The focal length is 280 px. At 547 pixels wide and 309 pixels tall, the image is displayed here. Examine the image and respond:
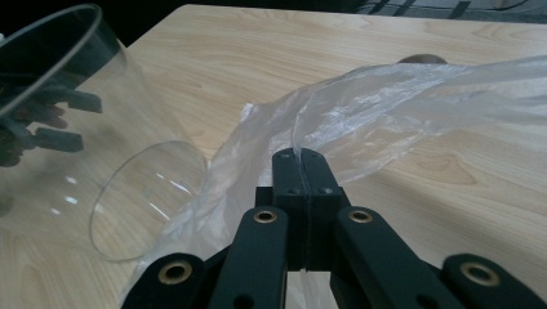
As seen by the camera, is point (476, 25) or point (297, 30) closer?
point (476, 25)

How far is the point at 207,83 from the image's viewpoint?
38.8cm

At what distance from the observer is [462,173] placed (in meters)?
0.20

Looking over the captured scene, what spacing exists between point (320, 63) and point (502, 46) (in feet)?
0.56

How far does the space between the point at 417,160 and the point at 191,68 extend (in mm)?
346

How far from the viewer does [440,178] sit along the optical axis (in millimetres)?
203

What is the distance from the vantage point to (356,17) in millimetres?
365

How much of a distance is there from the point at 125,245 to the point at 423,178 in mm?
267

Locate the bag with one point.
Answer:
(361, 110)

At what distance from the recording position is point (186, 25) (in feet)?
1.79

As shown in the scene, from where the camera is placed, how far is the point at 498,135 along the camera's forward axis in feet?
0.68

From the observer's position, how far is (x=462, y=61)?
0.857 feet

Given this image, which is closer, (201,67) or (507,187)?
(507,187)

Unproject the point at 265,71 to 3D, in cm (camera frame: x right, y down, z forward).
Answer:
(-1.0, -10.6, 35.9)

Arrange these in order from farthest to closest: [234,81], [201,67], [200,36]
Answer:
1. [200,36]
2. [201,67]
3. [234,81]

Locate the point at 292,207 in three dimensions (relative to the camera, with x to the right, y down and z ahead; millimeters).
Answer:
(6, 15, 80)

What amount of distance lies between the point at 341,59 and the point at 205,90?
179 millimetres

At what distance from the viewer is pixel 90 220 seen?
29.3 cm
